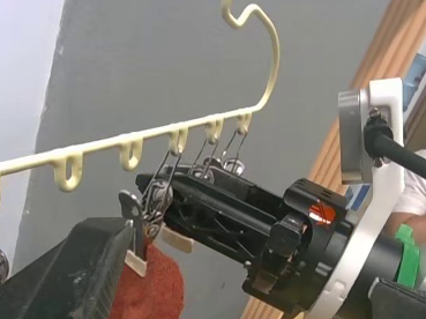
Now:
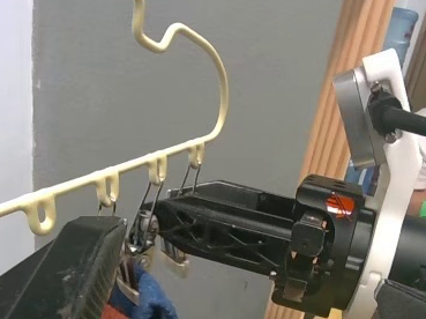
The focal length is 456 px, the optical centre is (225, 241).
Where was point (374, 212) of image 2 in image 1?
moved
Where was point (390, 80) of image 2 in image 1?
moved
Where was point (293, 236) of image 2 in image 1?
moved
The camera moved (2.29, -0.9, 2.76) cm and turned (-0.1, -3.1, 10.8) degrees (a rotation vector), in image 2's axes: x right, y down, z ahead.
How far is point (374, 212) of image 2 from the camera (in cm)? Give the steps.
In image 1: it moved, so can't triangulate
Depth ≈ 17.7 cm
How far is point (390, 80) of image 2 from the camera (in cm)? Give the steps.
In image 1: it moved, so can't triangulate
Depth ≈ 15.9 cm
